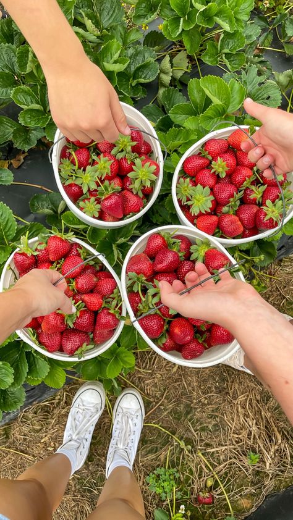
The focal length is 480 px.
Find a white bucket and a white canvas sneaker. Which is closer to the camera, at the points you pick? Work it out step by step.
White bucket: pixel (177, 356), depth ≈ 77.7 cm
White canvas sneaker: pixel (82, 423), depth ≈ 100.4 cm
Comparison: 77.7 < 100.4
Closer: white bucket
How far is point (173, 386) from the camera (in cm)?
105.0
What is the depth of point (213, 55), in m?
0.932
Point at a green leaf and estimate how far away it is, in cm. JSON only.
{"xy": [216, 89], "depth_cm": 83.2}
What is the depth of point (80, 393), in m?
1.014
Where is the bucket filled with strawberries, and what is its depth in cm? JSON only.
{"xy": [165, 320], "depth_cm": 76.2}
